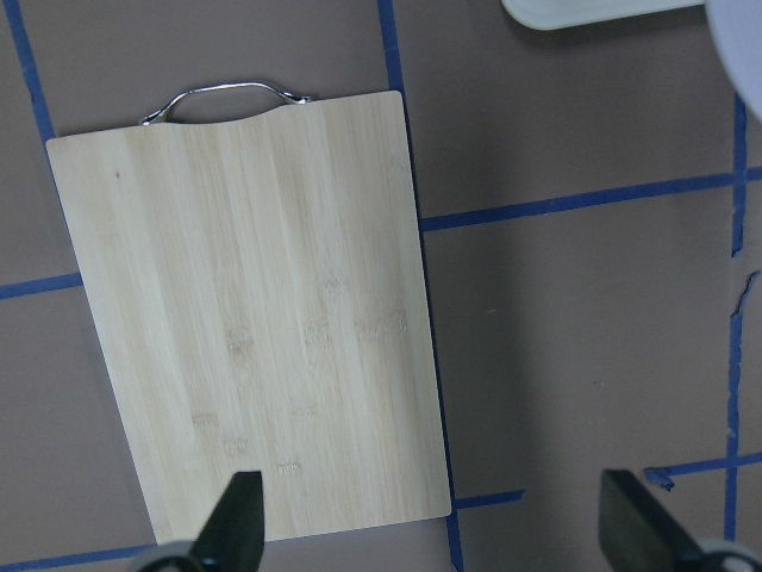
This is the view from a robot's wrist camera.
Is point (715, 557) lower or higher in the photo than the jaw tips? lower
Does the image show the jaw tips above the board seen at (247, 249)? no
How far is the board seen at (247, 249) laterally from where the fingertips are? left: 11.0 cm
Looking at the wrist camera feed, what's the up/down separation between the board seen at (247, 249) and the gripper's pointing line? up: 6.0 cm
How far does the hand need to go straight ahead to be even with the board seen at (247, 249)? 23.7 cm
